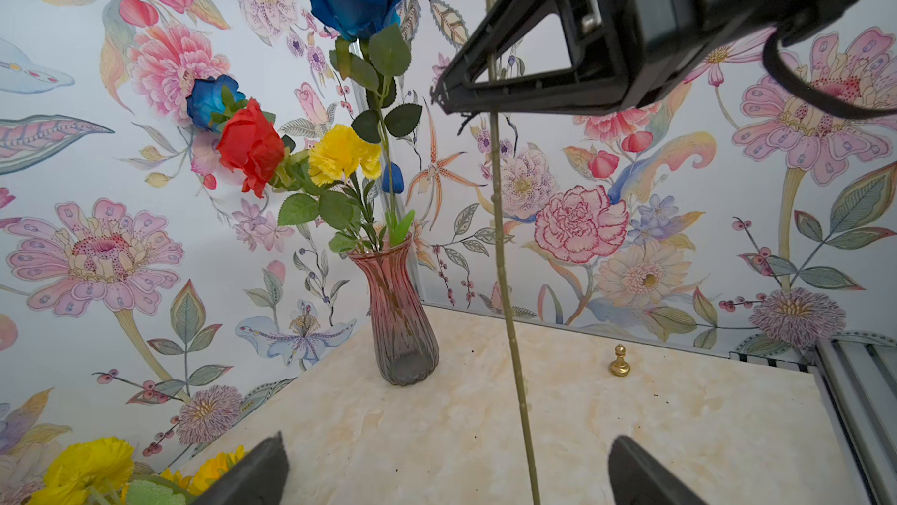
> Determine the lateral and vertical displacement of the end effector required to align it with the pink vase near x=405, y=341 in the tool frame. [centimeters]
The gripper should go 6.6 cm left and 23.2 cm down.
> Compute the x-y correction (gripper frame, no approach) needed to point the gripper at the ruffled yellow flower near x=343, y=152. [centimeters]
You'd move 10.3 cm left and 3.7 cm up.
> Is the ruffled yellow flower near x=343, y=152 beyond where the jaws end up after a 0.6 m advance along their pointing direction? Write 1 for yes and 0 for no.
0
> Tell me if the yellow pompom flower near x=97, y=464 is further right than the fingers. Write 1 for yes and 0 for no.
0
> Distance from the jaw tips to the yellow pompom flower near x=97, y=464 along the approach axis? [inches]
5.4 in in the pointing direction.
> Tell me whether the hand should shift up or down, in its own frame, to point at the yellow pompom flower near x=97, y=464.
Go down.
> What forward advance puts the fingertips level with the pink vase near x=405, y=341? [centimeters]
Looks like 34.2 cm.
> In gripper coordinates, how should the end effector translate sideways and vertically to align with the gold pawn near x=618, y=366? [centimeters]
In the gripper's own frame, pointing the fingers straight at the gold pawn near x=618, y=366 calls for a shift of 23.7 cm right and 23.4 cm down.
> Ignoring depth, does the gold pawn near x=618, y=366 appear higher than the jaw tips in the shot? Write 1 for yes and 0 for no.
1.
